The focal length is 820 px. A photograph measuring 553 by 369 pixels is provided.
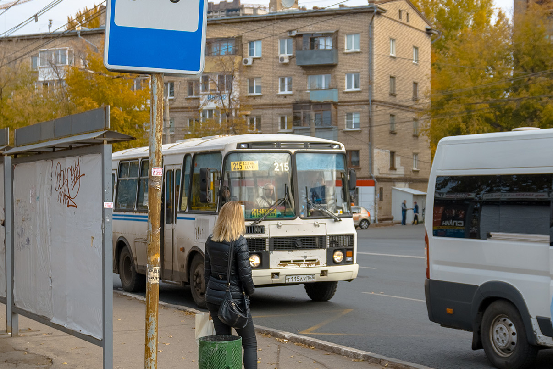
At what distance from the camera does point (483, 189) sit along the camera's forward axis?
29.4 feet

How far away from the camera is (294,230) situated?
13.8 m

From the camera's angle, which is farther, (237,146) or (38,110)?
(38,110)

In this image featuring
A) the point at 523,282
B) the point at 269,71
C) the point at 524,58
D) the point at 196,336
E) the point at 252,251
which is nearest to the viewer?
the point at 196,336

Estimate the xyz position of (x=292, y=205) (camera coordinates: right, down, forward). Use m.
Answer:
(0.27, 0.36, 13.86)

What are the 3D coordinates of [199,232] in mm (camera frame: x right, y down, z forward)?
(-1345, 833, 14450)

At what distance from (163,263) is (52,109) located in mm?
38570

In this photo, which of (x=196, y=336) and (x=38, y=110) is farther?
(x=38, y=110)

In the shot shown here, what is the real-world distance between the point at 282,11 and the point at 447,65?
1741 cm

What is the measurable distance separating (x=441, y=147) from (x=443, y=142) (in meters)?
0.06

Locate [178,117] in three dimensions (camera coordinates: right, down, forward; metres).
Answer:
(-8.09, -5.53, 67.90)

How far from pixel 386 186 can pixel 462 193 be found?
5272 cm

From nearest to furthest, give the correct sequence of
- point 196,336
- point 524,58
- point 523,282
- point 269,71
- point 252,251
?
1. point 196,336
2. point 523,282
3. point 252,251
4. point 524,58
5. point 269,71

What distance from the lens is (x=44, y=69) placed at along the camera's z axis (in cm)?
7855

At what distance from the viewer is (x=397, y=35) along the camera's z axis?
62.2 metres

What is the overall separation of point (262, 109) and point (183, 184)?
163 feet

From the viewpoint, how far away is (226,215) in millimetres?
7266

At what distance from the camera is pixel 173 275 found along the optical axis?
613 inches

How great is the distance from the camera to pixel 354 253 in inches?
564

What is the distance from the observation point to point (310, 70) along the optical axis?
2464 inches

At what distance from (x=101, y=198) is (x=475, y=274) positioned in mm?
4105

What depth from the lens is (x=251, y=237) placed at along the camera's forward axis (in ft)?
44.0

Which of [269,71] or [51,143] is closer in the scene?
[51,143]
